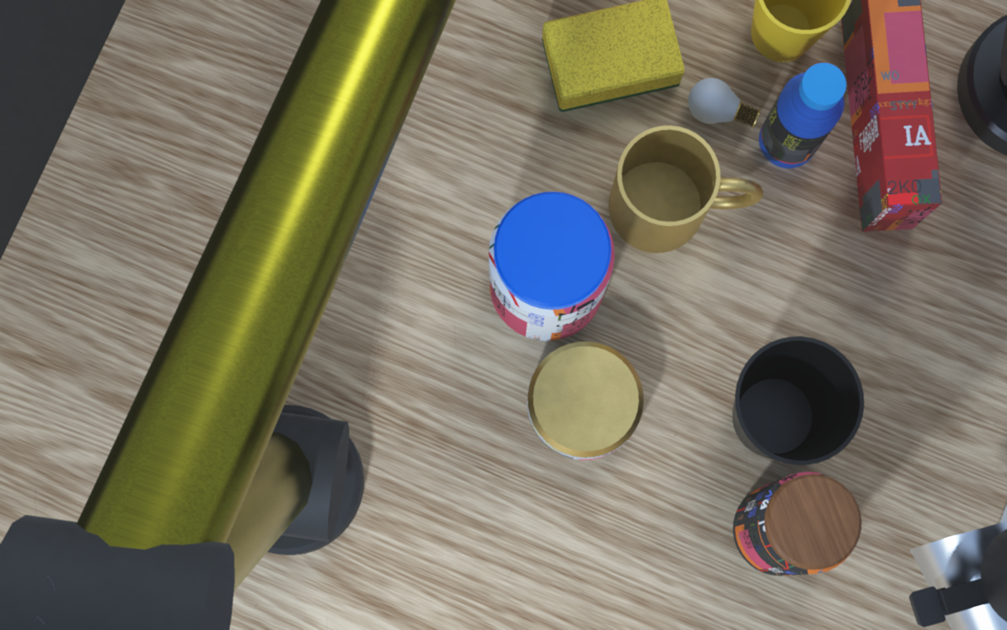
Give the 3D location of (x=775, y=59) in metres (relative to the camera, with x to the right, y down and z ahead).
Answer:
(0.210, -0.197, 1.307)

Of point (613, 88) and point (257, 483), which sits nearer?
point (257, 483)

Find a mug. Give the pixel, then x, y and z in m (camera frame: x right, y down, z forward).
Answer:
(670, 189), at (0.127, -0.096, 1.292)

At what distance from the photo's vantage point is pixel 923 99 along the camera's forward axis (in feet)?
3.99

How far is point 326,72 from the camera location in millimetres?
812

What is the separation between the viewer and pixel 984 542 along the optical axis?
1.11 metres

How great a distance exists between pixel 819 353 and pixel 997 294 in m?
0.19

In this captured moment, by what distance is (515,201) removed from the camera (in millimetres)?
1294

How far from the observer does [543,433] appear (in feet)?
4.04

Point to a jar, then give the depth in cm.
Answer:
[798, 525], 110.6 cm

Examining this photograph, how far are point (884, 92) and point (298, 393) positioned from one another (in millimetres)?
482

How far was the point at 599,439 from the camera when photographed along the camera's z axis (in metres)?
1.23

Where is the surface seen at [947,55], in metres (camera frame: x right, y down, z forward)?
(0.344, -0.201, 1.314)

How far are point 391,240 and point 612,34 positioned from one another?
0.23 meters

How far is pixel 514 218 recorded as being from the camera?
1149mm

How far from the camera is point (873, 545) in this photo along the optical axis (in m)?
1.25

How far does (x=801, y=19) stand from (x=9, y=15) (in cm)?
59.1

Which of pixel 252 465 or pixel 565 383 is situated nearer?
pixel 252 465

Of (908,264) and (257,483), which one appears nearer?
(257,483)
